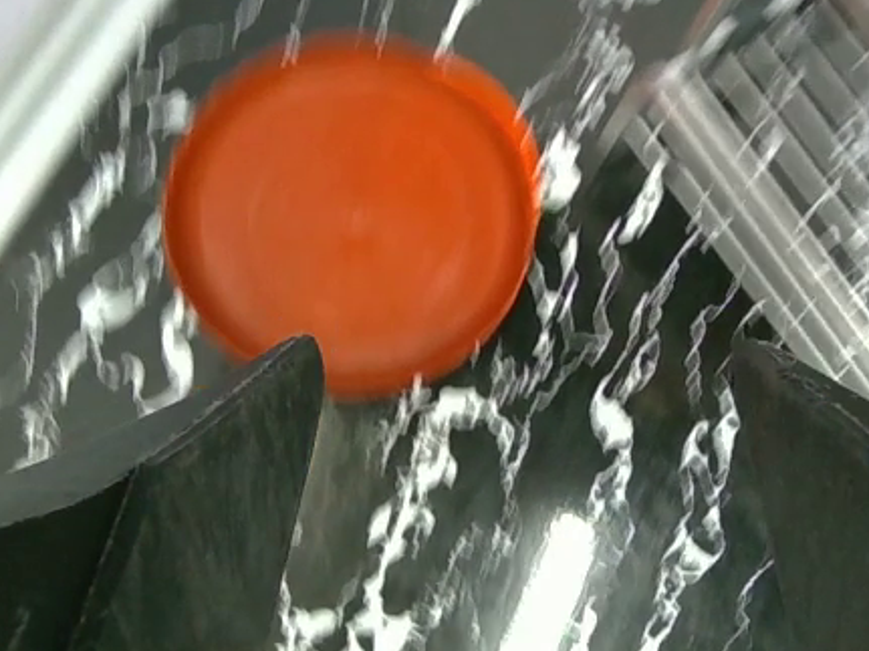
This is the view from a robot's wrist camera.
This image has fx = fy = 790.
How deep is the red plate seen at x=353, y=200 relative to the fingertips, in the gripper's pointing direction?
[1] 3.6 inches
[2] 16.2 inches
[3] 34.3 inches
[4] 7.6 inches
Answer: 4
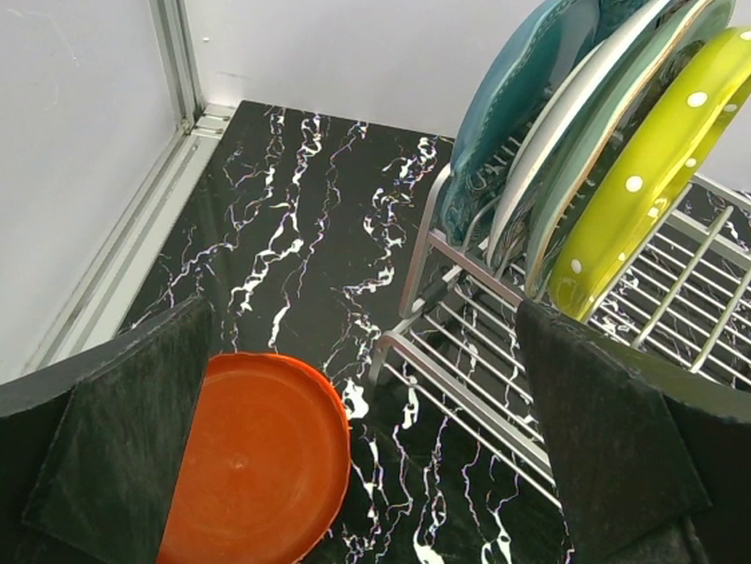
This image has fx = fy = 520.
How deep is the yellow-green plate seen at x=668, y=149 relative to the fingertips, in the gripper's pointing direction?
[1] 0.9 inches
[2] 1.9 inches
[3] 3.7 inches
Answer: 3
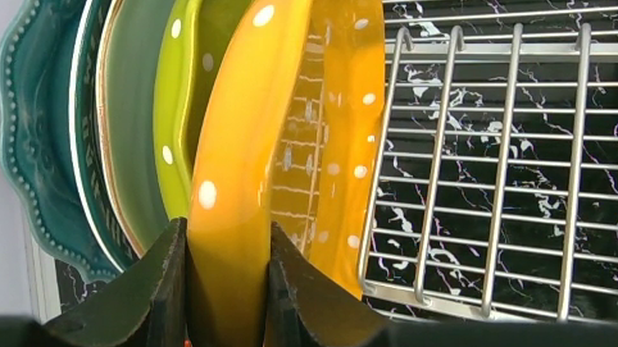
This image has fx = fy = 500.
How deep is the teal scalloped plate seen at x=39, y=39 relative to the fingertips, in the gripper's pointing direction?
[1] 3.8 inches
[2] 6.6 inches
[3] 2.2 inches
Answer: 1
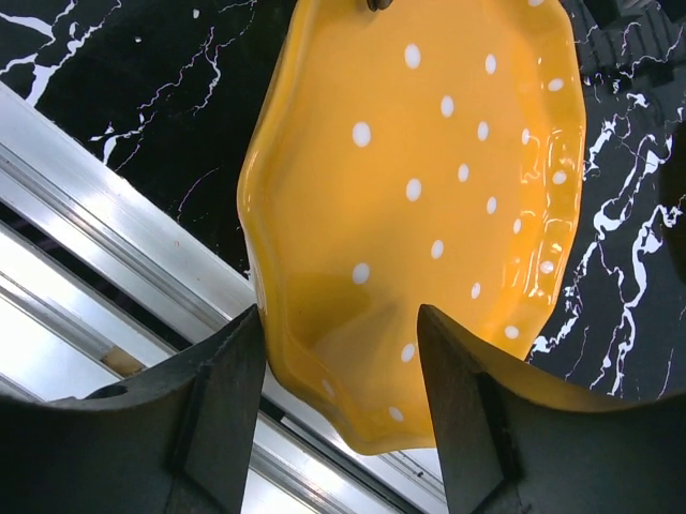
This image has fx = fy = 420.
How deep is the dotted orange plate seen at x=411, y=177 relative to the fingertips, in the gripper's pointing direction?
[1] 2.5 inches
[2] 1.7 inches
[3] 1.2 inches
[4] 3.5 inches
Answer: 2
